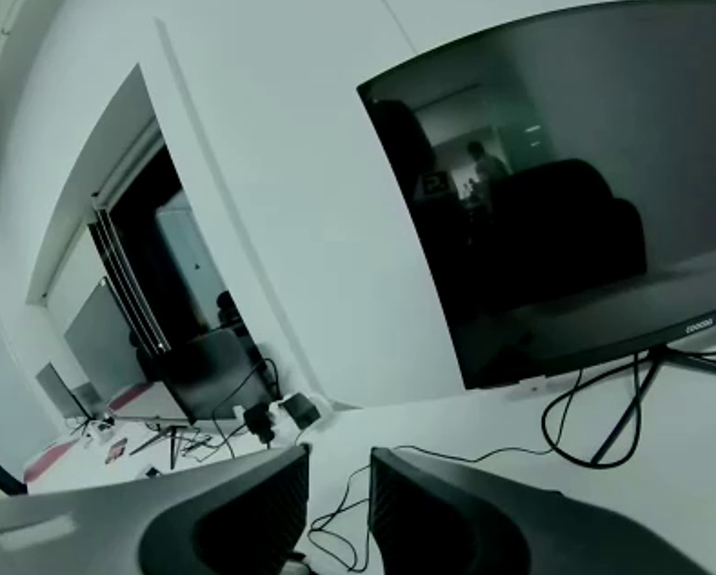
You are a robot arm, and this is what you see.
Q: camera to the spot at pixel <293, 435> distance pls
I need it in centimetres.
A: 49.6
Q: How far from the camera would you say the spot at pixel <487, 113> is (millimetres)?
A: 236
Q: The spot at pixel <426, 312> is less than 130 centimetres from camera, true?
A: yep
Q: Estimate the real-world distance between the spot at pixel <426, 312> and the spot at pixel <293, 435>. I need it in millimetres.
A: 369
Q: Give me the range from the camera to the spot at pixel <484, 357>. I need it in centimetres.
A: 30.6
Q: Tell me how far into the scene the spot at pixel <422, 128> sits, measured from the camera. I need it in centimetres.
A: 25.9
